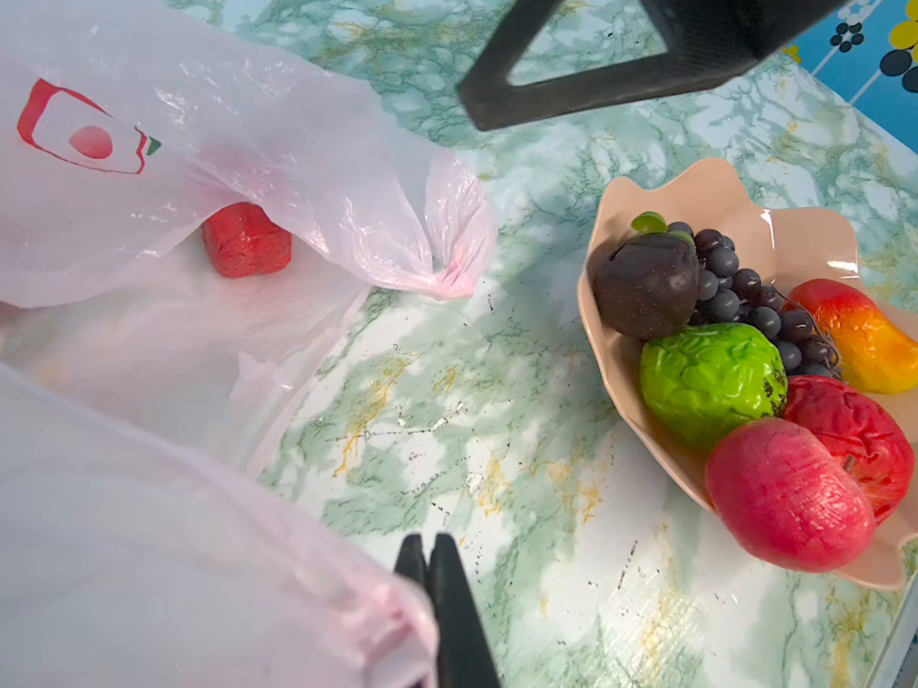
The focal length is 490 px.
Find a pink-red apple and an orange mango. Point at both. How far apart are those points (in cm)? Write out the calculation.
Pink-red apple: at (791, 505), depth ≈ 20.4 cm
Orange mango: at (889, 365), depth ≈ 30.4 cm
Difference in the image plane ≈ 13.9 cm
Depth difference = 30.4 − 20.4 = 10.0 cm
Total distance = √(difference in the image plane² + depth difference²) = √(13.9² + 10.0²) = 17.1 cm
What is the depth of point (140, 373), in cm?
27.2
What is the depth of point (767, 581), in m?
0.284
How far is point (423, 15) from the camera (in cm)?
50.0
